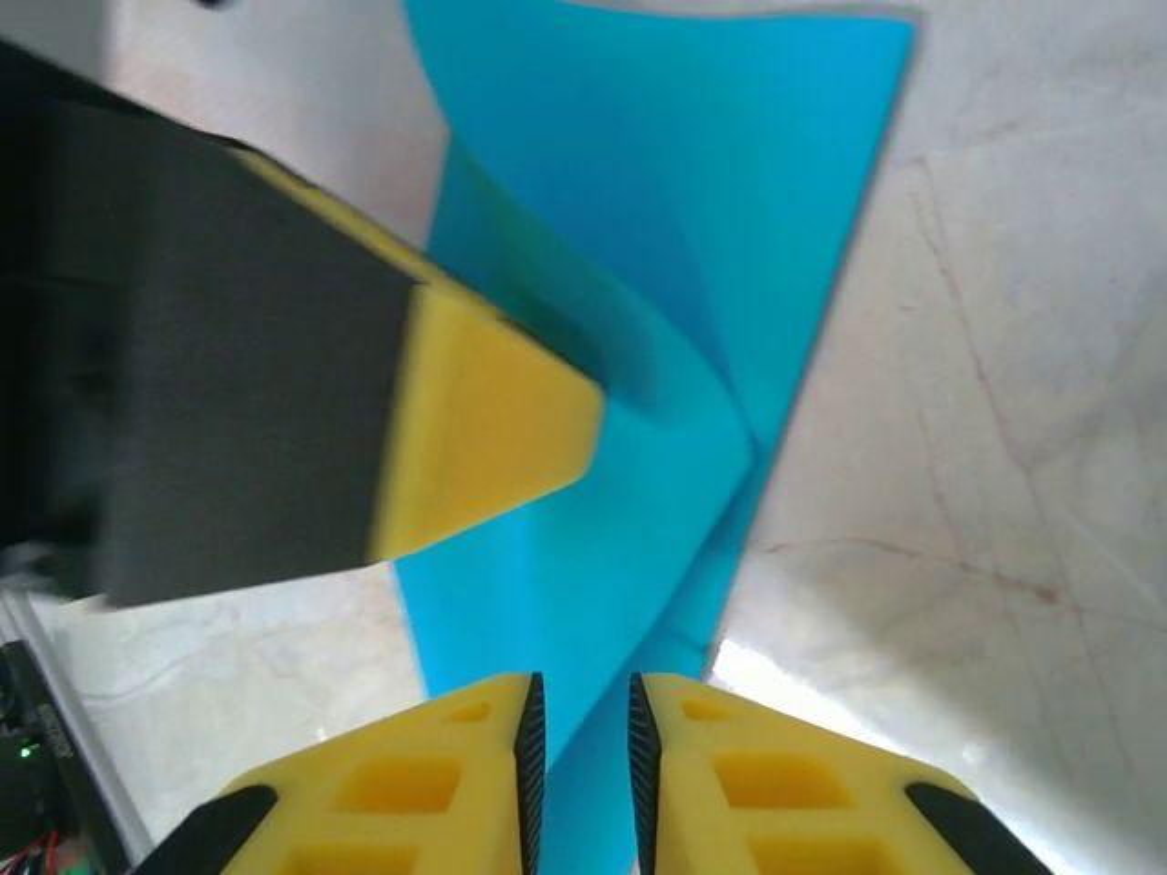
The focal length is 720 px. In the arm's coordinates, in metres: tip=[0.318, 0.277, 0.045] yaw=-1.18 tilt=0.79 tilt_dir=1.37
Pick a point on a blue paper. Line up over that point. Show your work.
Blue paper: pixel (659, 174)
Spot straight below the gripper: (719, 640)
Offset right in the image ≈ -0.010 m
Offset up in the image ≈ 0.078 m
Image right, in the arm's axes = (cos(yaw), sin(yaw)) = (cos(-1.18), sin(-1.18)) = (0.381, -0.925)
Image up, in the arm's axes = (-sin(yaw), cos(yaw)) = (0.925, 0.381)
Move = offset right × image right + offset up × image up = -0.010 × (0.381, -0.925) + 0.078 × (0.925, 0.381) = (0.068, 0.039) m
Goal = tip + move = (0.318, 0.277) + (0.068, 0.039) = (0.386, 0.316) m
Length of the move = √(0.068² + 0.039²) = 0.078 m
Lined up to begin with (within 0.02 m)? 0.078 ≥ 0.02, so no
